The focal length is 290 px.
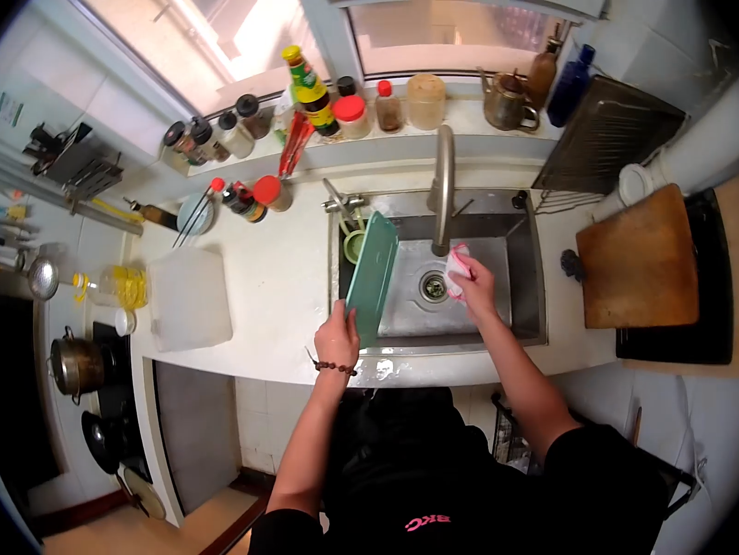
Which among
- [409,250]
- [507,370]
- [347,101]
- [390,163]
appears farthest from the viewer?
[409,250]

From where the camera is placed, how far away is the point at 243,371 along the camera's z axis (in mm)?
740

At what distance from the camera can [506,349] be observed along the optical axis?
456mm

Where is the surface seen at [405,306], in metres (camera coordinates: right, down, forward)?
(0.123, 0.099, 0.963)

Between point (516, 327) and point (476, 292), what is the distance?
0.469 metres

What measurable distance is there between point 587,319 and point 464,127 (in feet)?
2.026

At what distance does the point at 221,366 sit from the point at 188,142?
25.74 inches

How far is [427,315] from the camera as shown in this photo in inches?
36.72

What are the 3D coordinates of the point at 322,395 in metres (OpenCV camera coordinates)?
(-0.077, 0.195, 0.435)

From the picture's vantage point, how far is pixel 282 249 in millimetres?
790

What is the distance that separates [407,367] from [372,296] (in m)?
0.227

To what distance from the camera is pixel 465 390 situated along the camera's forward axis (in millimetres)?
1367

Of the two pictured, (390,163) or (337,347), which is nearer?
(337,347)

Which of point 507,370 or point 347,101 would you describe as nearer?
point 507,370

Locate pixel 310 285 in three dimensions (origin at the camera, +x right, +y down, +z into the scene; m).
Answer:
(-0.159, 0.022, 0.759)

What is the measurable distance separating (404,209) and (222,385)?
1484 mm

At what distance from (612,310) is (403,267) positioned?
678 mm

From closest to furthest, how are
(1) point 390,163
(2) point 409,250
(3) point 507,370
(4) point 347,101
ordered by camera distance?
1. (3) point 507,370
2. (4) point 347,101
3. (1) point 390,163
4. (2) point 409,250

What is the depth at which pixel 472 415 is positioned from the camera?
1.310 m

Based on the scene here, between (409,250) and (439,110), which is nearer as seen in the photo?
(439,110)

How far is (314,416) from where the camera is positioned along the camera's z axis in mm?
413

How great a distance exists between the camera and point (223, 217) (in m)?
0.856

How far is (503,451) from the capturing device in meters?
1.189
